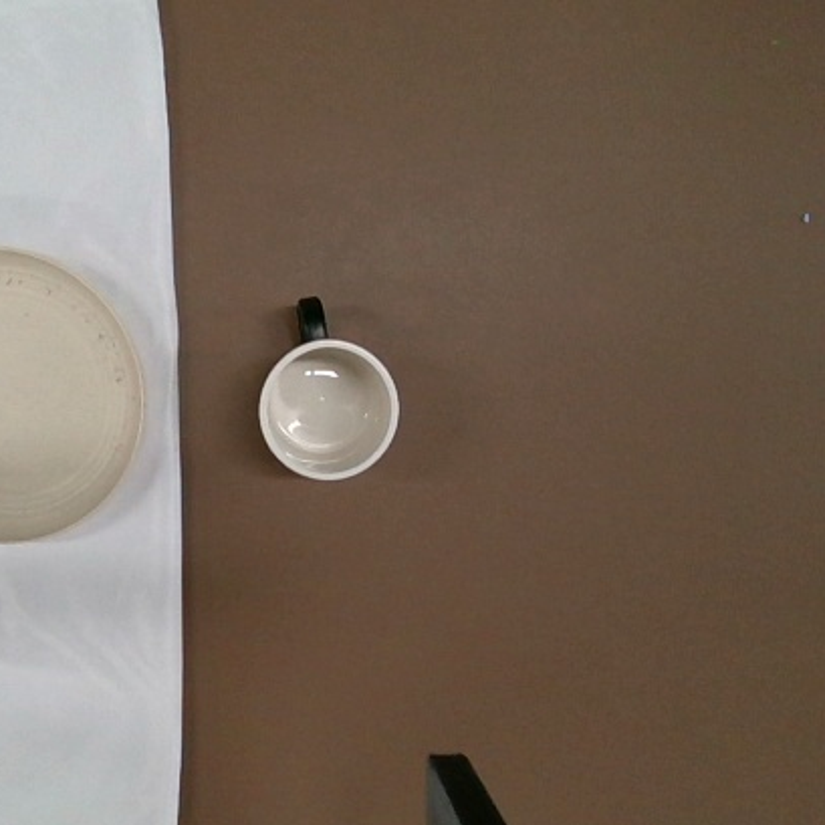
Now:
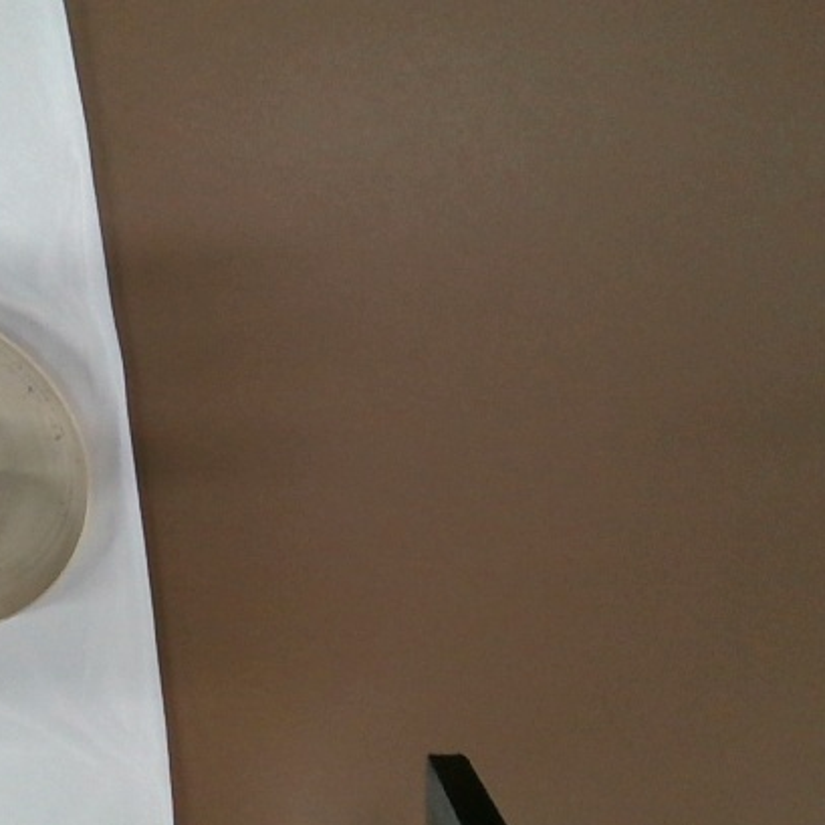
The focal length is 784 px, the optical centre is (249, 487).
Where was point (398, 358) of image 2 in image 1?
[404, 331]
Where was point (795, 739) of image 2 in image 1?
[754, 712]
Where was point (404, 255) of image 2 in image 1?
[412, 248]
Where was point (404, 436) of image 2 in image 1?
[407, 399]
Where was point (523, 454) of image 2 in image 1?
[507, 422]
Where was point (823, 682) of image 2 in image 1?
[775, 656]
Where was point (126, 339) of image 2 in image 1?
[183, 302]
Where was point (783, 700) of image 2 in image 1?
[740, 672]
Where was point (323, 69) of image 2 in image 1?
[355, 102]
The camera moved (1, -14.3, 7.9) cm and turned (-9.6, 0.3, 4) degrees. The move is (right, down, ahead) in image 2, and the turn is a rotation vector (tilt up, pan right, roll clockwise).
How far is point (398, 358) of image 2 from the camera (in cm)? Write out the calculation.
In image 1: (404, 331)
Lens distortion: small
With the camera's turn undone = (404, 331) rotated by (9.6, -0.3, -4) degrees = (391, 178)
Disparity in y = 178 - 358 = -180 px
Pixels from centre = 178 - 487 = -309 px
Depth = (focal length × move down - pixels from centre × move ahead) / disparity = (784 × (-14.3) - (-309) × 7.9) / (-180) = (-11211.2 - (-2441.1)) / (-180) = -8770.1 / (-180) = 48.7 cm
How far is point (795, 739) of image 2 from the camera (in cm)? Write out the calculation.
In image 1: (754, 712)
Lens distortion: small
With the camera's turn undone = (754, 712) rotated by (9.6, -0.3, -4) degrees = (743, 541)
Disparity in y = 541 - 739 = -198 px
Pixels from centre = 541 - 487 = 54 px
Depth = (focal length × move down - pixels from centre × move ahead) / disparity = (784 × (-14.3) - 54 × 7.9) / (-198) = (-11211.2 - 426.6) / (-198) = -11637.8 / (-198) = 58.8 cm
